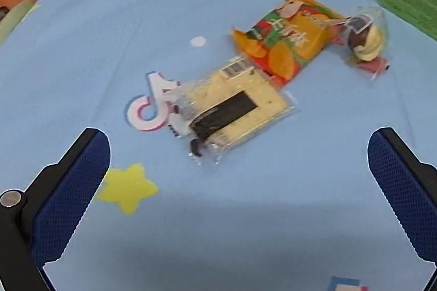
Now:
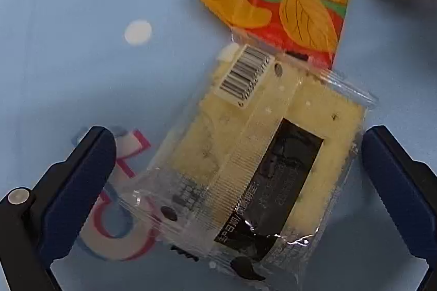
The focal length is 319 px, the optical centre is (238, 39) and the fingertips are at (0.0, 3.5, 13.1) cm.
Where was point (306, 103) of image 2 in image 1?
[259, 90]
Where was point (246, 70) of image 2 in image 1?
[237, 67]
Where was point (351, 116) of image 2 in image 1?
[278, 105]
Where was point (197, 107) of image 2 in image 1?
[210, 75]
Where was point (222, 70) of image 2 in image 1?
[227, 64]
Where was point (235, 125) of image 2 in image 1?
[220, 85]
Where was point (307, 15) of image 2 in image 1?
[281, 57]
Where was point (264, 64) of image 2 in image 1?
[247, 68]
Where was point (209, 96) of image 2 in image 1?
[216, 72]
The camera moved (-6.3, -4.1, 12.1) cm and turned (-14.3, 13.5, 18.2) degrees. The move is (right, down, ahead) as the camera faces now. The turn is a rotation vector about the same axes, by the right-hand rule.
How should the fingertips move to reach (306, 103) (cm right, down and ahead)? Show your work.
In image 1: (259, 90)
Lens distortion: small
With the camera's turn undone = (259, 90) rotated by (14.3, -13.5, -18.2) degrees = (187, 14)
Disparity in x = 187 - 306 = -119 px
Pixels from centre = 187 - 238 = -51 px
Depth = (focal length * move right - pixels from centre * move ahead) / disparity = (319 * (-6.3) - (-51) * 12.1) / (-119) = (-2009.7 - (-617.1)) / (-119) = -1392.6 / (-119) = 11.7 cm
Right of the camera = (x - centre x) * depth / focal length = (306 - 238) * 11.7 / 319 = 2.5 cm
Down from the camera = (y - centre y) * depth / focal length = (103 - 39) * 11.7 / 319 = 2.3 cm
Offset = (right, down, depth) - fingertips = (2.5, 2.3, 11.7) - (0.0, 3.5, 13.1) = (2.5, -1.2, -1.4) cm
Between the fingers? maybe
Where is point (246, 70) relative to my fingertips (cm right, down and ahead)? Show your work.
In image 1: (237, 67)
Lens distortion: small
With the camera's turn undone = (237, 67) rotated by (14.3, -13.5, -18.2) degrees = (157, -1)
Disparity in x = 157 - 246 = -89 px
Pixels from centre = 157 - 238 = -81 px
Depth = (focal length * move right - pixels from centre * move ahead) / disparity = (319 * (-6.3) - (-81) * 12.1) / (-89) = (-2009.7 - (-980.1)) / (-89) = -1029.6 / (-89) = 11.6 cm
Right of the camera = (x - centre x) * depth / focal length = (246 - 238) * 11.6 / 319 = 0.3 cm
Down from the camera = (y - centre y) * depth / focal length = (70 - 39) * 11.6 / 319 = 1.1 cm
Offset = (right, down, depth) - fingertips = (0.3, 1.1, 11.6) - (0.0, 3.5, 13.1) = (0.3, -2.4, -1.5) cm
Between the fingers? no
